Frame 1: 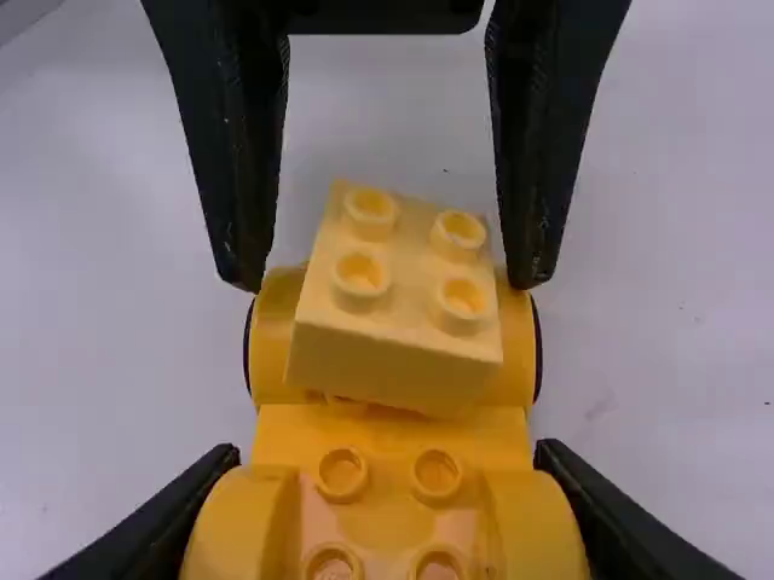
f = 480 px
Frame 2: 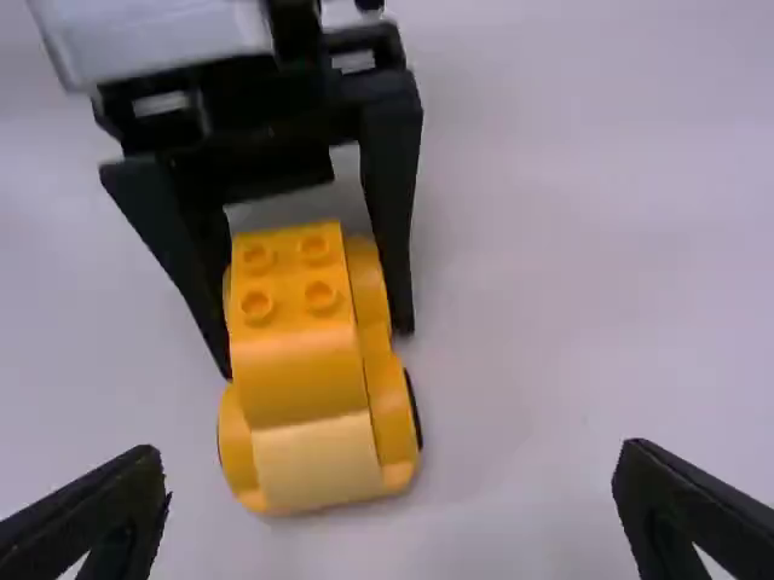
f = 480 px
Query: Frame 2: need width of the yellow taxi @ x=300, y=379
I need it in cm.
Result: 4.8 centimetres
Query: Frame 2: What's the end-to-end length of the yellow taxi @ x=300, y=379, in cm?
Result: 8.4 centimetres
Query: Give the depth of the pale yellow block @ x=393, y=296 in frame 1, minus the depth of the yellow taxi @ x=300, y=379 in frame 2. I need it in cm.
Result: -4.5 centimetres
